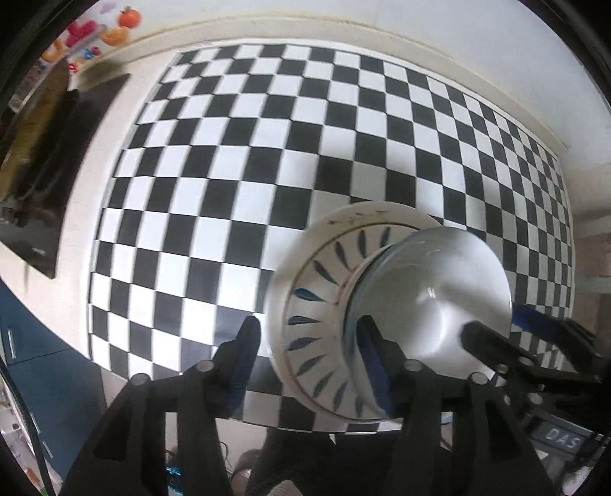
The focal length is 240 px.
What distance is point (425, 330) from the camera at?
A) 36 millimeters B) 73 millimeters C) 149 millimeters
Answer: C) 149 millimeters
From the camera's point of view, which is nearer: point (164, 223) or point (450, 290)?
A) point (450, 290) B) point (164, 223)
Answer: A) point (450, 290)
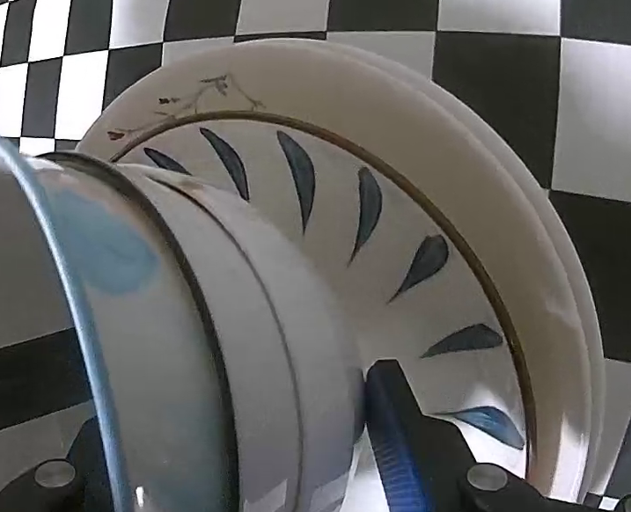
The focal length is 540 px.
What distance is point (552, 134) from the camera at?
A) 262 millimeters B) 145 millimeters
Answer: B) 145 millimeters
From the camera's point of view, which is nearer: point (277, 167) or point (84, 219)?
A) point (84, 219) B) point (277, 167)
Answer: A) point (84, 219)
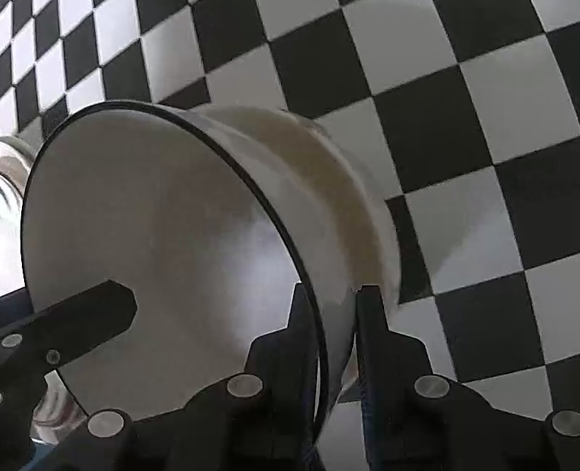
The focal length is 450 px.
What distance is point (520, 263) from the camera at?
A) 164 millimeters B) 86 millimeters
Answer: A) 164 millimeters
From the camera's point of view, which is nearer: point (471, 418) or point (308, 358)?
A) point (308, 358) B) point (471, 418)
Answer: B) point (471, 418)
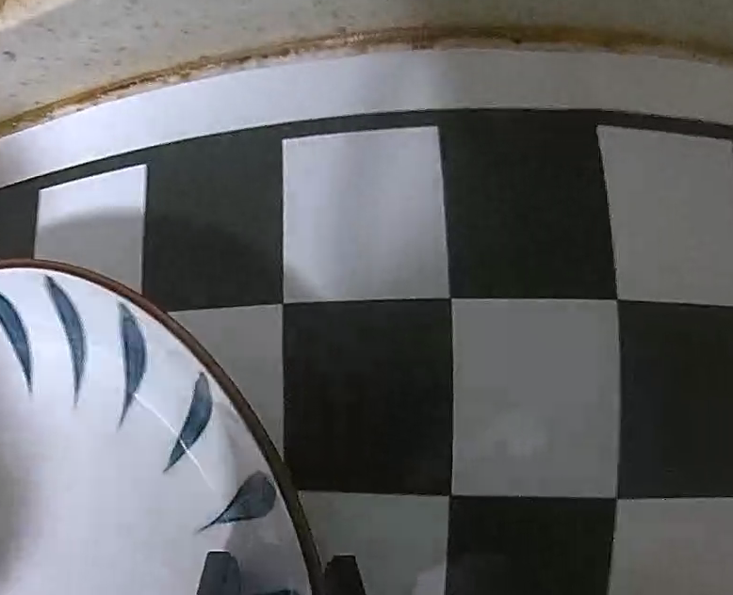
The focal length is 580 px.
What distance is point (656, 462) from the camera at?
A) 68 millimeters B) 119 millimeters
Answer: B) 119 millimeters
